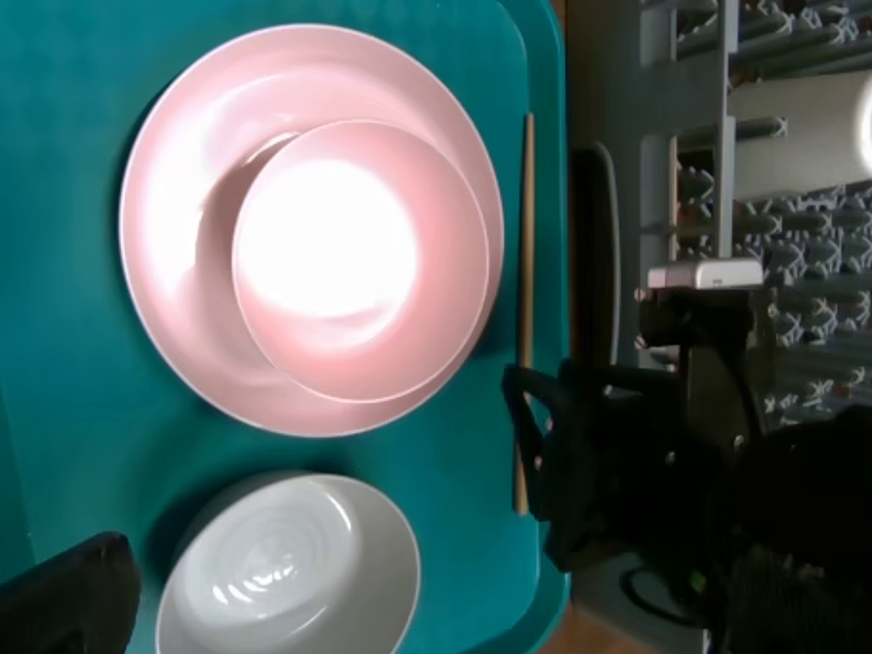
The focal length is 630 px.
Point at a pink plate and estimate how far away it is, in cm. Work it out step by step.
Pixel: (301, 77)
Opposite edges: (121, 231), (501, 231)
Span in pixels = 501 − 121 = 380 px
True span ≈ 18.0 cm
Distance from the camera = focal length × true span ÷ span in pixels = 630 × 18.0 ÷ 380 = 29.8 cm
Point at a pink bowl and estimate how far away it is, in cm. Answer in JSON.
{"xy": [361, 265], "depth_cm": 31.1}
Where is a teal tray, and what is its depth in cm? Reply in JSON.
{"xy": [27, 79], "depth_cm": 23.7}
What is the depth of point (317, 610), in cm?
32.3
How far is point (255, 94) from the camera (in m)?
0.274
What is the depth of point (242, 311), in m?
0.238
